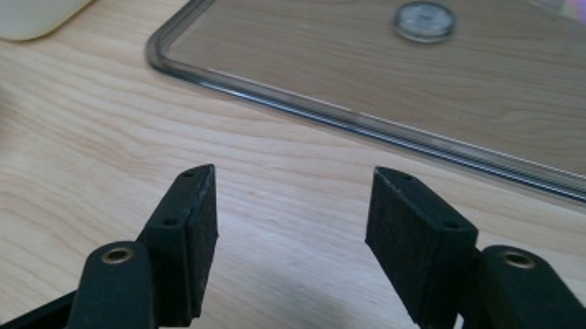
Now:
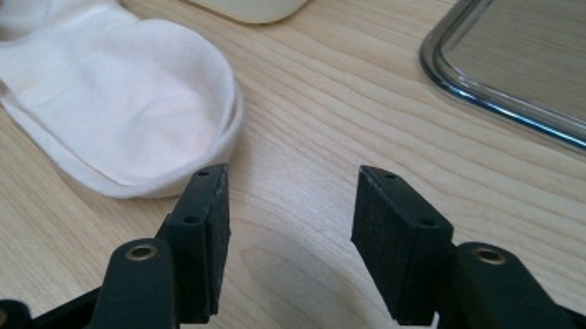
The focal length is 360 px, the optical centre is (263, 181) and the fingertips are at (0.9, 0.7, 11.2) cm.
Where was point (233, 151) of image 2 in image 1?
out of view
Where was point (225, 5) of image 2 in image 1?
out of view
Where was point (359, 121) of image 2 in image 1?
[91, 103]
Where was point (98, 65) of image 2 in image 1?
out of view
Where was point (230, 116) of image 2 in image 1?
out of view
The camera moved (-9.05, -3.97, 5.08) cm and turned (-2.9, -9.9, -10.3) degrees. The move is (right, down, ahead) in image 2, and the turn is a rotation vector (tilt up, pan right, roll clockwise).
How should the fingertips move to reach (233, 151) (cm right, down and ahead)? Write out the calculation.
Same point in image 1: out of view, so can't triangulate
Depth by eye ≈ 15.2 cm
Right of the camera = (x − centre x) × depth ÷ focal length = (233 − 263) × 15.2 ÷ 360 = -1.3 cm
Down from the camera = (y − centre y) × depth ÷ focal length = (151 − 181) × 15.2 ÷ 360 = -1.3 cm
From the fingertips = (right, down, depth) − fingertips = (-1.3, -1.3, 15.2) − (0.9, 0.7, 11.2) = (-2.2, -2.0, 4.0) cm
If I closed now, would that point be between the fingertips? no
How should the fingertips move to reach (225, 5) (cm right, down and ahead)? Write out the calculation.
Same point in image 1: out of view, so can't triangulate
Depth by eye ≈ 19.3 cm
Right of the camera = (x − centre x) × depth ÷ focal length = (225 − 263) × 19.3 ÷ 360 = -2.0 cm
Down from the camera = (y − centre y) × depth ÷ focal length = (5 − 181) × 19.3 ÷ 360 = -9.4 cm
From the fingertips = (right, down, depth) − fingertips = (-2.0, -9.4, 19.3) − (0.9, 0.7, 11.2) = (-2.9, -10.1, 8.1) cm
If I closed now, would that point be between the fingertips? no
